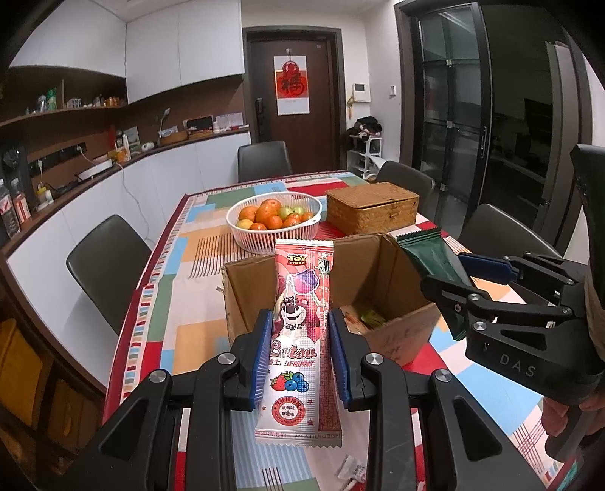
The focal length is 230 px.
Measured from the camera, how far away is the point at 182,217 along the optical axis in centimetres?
81.4

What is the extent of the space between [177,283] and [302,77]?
234.8cm

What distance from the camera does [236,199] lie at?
2.993ft

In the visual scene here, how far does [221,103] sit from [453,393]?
7.499ft

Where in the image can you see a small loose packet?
(354,470)

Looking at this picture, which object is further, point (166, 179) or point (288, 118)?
point (288, 118)

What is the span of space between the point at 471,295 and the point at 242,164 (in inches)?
66.18

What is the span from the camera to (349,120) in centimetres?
205.0

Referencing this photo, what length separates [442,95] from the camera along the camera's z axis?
1.157 meters

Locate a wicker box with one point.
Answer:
[373,207]

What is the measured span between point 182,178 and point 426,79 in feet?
7.173

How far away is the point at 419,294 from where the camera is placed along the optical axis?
27.2cm

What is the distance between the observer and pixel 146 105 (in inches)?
56.96

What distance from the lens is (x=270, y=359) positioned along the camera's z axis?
0.327ft

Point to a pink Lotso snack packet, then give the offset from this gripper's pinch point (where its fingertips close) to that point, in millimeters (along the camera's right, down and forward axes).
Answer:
[302,325], offset (2, -1, -19)

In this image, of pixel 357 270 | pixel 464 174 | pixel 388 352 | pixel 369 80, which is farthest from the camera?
pixel 369 80

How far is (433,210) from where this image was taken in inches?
66.33

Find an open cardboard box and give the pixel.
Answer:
[408, 336]

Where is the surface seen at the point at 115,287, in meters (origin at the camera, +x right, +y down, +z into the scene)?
(-0.632, 0.106, 0.605)

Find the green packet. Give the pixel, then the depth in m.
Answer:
(435, 257), 0.151 m

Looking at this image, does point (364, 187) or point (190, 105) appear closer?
point (364, 187)

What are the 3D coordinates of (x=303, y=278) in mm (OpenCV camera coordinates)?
(2, 12, 132)
